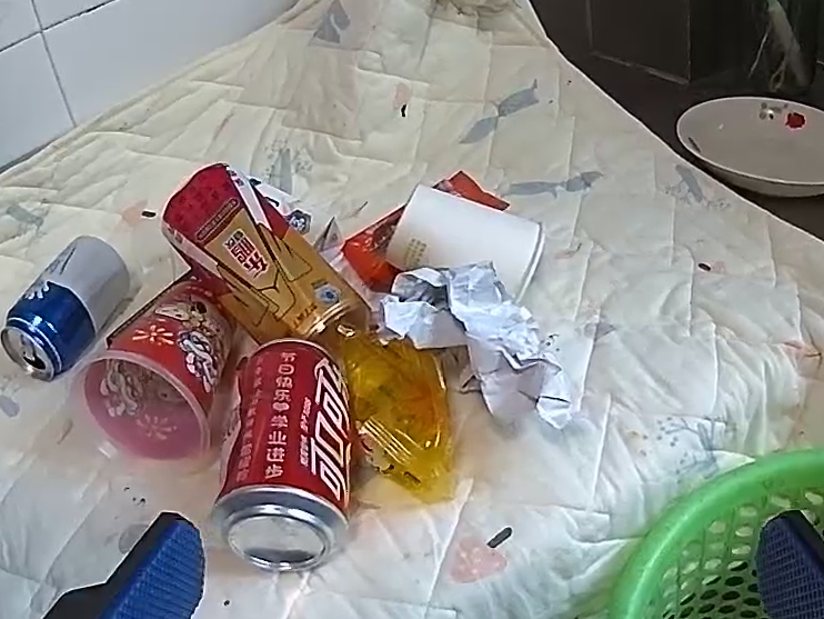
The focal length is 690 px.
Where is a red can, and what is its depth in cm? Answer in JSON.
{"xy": [293, 443], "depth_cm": 30.3}
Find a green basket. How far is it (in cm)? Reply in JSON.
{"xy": [710, 571], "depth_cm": 40.0}
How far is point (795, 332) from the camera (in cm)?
39.8
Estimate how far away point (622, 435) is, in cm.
36.1
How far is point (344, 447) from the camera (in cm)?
33.0
